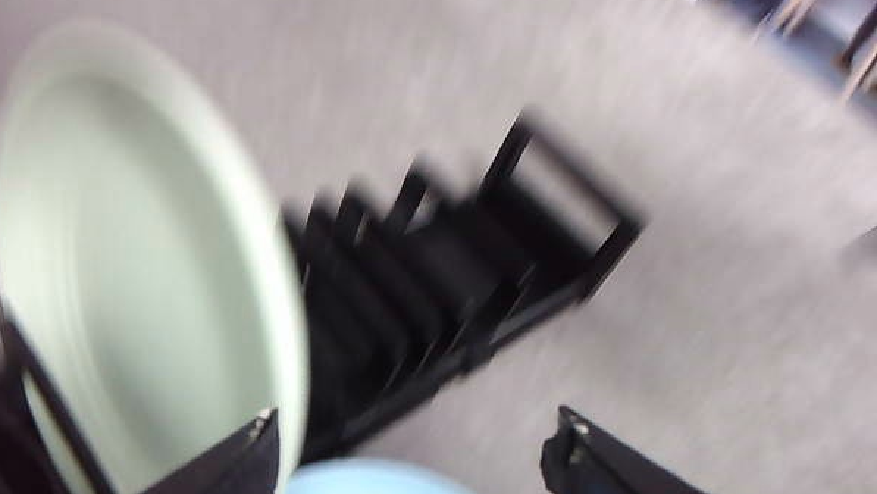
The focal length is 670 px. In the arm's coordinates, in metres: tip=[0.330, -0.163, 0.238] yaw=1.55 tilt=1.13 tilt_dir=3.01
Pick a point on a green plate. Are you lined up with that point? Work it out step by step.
Green plate: at (130, 235)
Going straight down, the gripper lands: below the image
Offset right in the image ≈ -0.098 m
Offset up in the image ≈ 0.132 m
Image right, in the arm's axes = (cos(yaw), sin(yaw)) = (cos(1.55), sin(1.55)) = (0.021, 1.000)
Image up, in the arm's axes = (-sin(yaw), cos(yaw)) = (-1.000, 0.021)
Move = offset right × image right + offset up × image up = -0.098 × (0.021, 1.000) + 0.132 × (-1.000, 0.021) = (-0.134, -0.095) m
Goal = tip + move = (0.330, -0.163) + (-0.134, -0.095) = (0.196, -0.258) m
Length of the move = √((-0.134)² + (-0.095)²) = 0.164 m
Lined up (within 0.02 m)? 0.164 ≥ 0.02, so no
